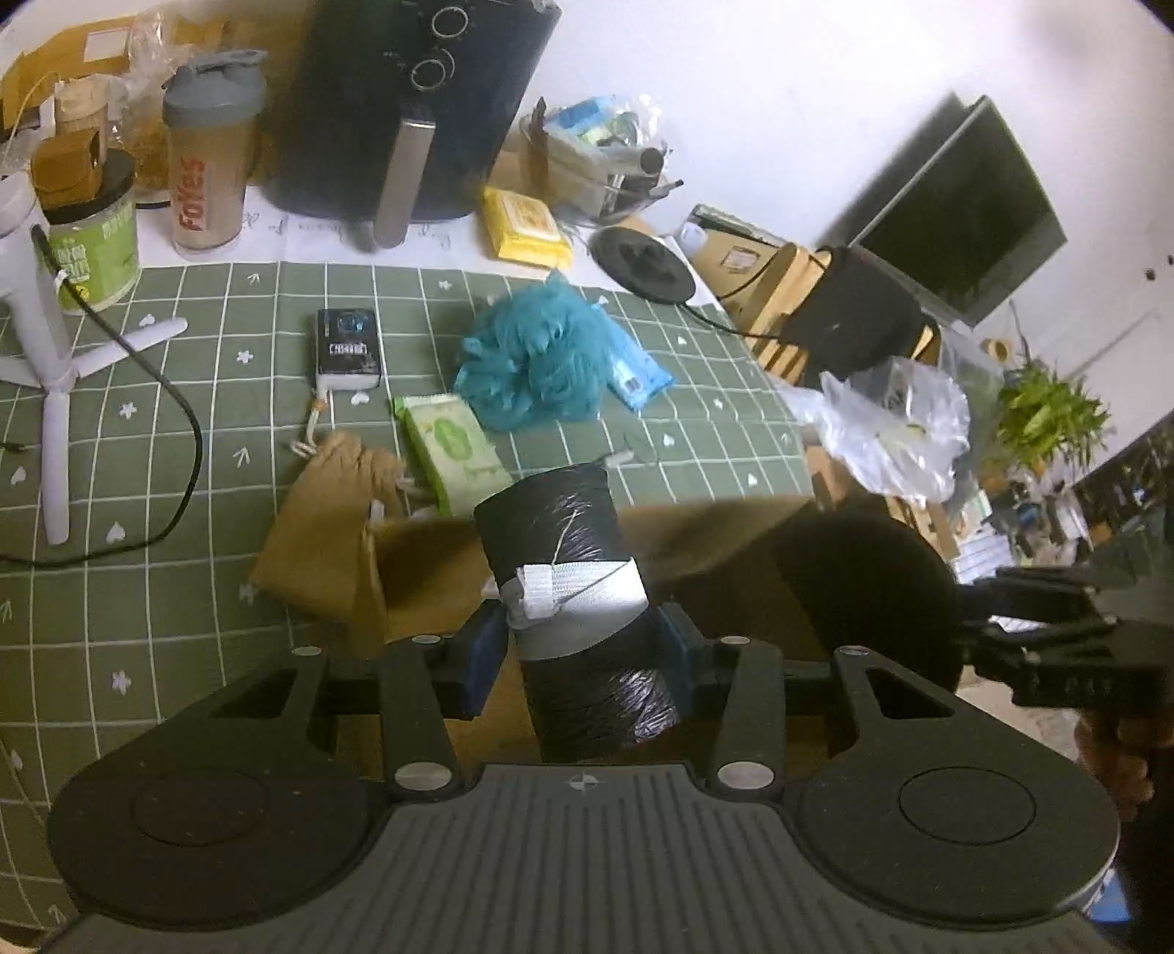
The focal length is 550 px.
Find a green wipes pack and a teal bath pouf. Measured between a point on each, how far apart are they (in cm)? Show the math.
Green wipes pack: at (454, 447), depth ≈ 39.4 cm
Teal bath pouf: at (536, 359), depth ≈ 40.9 cm
Offset across the image ≈ 9.0 cm
Depth offset = 40.9 - 39.4 = 1.5 cm
Straight-line distance = √(offset across the image² + depth offset²) = √(9.0² + 1.5²) = 9.1 cm
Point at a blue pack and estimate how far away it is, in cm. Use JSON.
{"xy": [635, 370], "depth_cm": 55.9}
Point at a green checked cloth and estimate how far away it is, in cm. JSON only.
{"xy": [183, 470], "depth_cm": 31.0}
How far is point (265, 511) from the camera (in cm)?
32.8
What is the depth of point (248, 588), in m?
0.298
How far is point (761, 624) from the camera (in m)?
0.337
